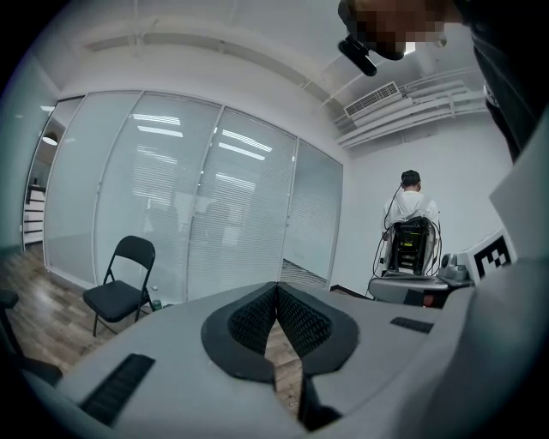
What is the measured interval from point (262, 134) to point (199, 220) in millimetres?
1295

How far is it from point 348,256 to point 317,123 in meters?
2.484

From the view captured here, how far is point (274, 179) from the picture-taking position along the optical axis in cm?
156.9

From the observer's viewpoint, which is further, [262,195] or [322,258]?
[322,258]

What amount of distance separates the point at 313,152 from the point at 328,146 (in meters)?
0.481

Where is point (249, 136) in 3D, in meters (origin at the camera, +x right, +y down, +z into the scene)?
(-0.325, -1.012, 1.414)

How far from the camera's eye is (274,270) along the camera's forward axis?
1.588m

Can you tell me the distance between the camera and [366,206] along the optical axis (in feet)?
6.628

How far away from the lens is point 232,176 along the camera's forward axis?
1.337 metres

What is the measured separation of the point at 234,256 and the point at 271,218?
619mm

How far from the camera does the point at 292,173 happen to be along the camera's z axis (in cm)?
169.4

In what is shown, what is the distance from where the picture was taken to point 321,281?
6.554 ft

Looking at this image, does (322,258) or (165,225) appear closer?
(165,225)

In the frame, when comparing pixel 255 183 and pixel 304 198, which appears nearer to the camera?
pixel 255 183

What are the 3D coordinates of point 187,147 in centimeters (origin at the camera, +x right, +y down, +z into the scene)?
(-91.5, -75.0, 108.9)

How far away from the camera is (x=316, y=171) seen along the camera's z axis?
6.259ft

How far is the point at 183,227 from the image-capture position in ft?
3.622

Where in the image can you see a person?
(412, 202)
